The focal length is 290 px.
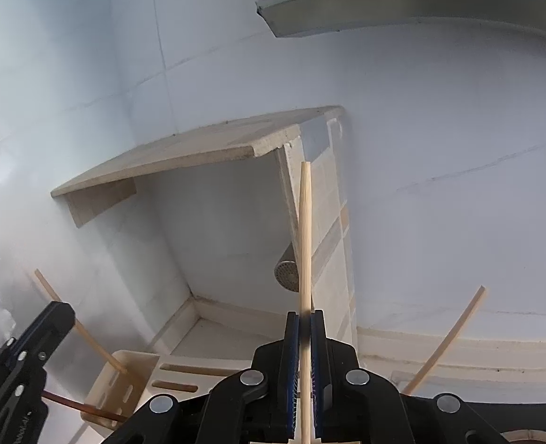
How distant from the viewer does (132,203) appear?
0.377 meters

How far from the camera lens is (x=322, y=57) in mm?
219

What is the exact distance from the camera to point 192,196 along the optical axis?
0.368 meters

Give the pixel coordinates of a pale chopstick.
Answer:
[305, 303]

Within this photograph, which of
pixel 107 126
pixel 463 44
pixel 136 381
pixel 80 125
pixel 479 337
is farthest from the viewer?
pixel 107 126

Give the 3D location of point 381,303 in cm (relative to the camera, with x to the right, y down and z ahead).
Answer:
(12.4, 9.2, 30.9)

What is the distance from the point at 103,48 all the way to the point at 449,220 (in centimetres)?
46.8

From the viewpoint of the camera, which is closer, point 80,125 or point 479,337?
point 479,337

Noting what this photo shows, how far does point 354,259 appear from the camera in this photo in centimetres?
29.8

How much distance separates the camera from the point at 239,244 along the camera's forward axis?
1.216 ft

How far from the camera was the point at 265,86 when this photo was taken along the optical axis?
0.256 metres

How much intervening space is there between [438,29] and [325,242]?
0.635ft

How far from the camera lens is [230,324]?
447mm

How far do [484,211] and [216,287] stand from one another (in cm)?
37.7

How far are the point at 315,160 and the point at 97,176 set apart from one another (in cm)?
16.3

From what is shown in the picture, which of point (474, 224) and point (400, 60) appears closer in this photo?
point (400, 60)

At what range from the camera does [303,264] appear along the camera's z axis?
0.439ft

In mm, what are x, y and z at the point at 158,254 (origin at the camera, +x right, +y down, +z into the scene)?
(-178, 46, 424)
